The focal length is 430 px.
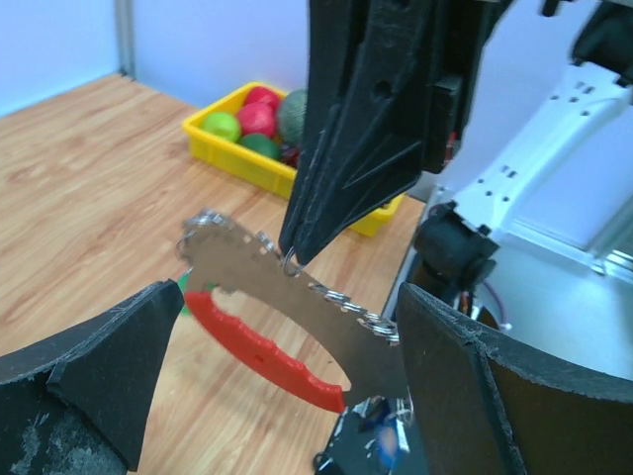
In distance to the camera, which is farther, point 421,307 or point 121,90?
point 121,90

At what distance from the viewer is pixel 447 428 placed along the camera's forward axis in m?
0.104

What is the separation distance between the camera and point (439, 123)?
0.194 metres

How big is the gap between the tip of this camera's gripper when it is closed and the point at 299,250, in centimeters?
4.4

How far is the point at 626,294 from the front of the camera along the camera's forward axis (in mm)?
718

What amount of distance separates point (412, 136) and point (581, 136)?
33.5 cm

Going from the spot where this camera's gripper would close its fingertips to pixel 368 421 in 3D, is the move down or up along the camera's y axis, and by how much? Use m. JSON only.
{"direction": "down", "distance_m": 0.173}

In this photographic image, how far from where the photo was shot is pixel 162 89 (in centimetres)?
95.7

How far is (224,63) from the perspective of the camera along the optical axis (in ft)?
2.841

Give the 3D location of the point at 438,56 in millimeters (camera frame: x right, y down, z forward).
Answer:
(49, -73, 175)

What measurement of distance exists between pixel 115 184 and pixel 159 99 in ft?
0.972

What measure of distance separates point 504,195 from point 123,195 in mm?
509

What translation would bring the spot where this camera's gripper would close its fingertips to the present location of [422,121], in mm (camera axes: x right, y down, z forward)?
(58, -70, 44)

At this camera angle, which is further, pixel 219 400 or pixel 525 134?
pixel 525 134

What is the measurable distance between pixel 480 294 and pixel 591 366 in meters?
0.162

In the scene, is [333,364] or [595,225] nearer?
[333,364]

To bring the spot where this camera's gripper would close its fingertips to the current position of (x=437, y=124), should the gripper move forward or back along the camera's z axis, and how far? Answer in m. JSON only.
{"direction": "forward", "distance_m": 0.046}

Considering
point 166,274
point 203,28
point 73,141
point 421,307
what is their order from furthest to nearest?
point 203,28 > point 73,141 > point 166,274 > point 421,307

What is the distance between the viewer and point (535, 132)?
1.526 ft

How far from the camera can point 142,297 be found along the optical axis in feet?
0.397

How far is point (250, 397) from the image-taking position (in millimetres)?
439

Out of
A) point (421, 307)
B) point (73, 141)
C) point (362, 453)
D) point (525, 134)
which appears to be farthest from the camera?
point (73, 141)

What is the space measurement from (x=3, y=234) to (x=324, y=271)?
0.421 m

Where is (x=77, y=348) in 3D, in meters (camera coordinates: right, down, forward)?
(-0.049, 0.023, 0.083)

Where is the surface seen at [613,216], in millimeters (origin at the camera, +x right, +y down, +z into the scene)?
(492, -35, 742)

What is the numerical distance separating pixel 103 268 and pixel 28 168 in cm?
24.3

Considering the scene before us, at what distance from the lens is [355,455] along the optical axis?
420 millimetres
